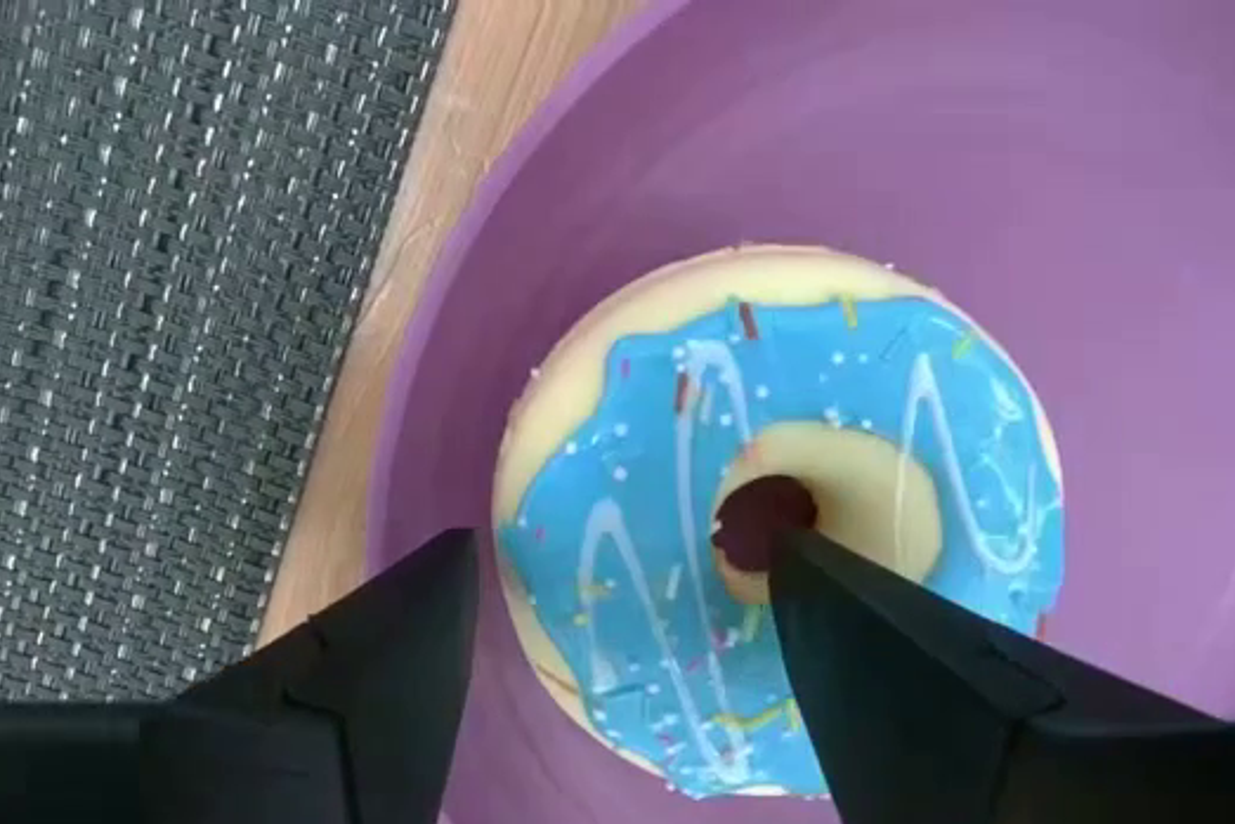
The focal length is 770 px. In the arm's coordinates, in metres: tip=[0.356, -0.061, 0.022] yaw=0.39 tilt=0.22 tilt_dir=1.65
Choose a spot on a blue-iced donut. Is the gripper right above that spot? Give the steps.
Blue-iced donut: pixel (780, 518)
Going straight down, the gripper lands at: (631, 567)
Gap right in the picture ~ 0.021 m
Gap up in the picture ~ 0.007 m
Picture right, in the arm's axes = (cos(yaw), sin(yaw)) = (cos(0.39), sin(0.39)) = (0.925, 0.380)
Picture up, in the arm's axes = (-sin(yaw), cos(yaw)) = (-0.380, 0.925)
Move = gap right * picture right + gap up * picture up = 0.021 * (0.925, 0.380) + 0.007 * (-0.380, 0.925) = (0.017, 0.014) m
New position = tip + move = (0.356, -0.061) + (0.017, 0.014) = (0.373, -0.047) m
Length of the move = sqrt(0.017**2 + 0.014**2) = 0.022 m
Lined up (within 0.02 m)? 0.022 >= 0.02, so no
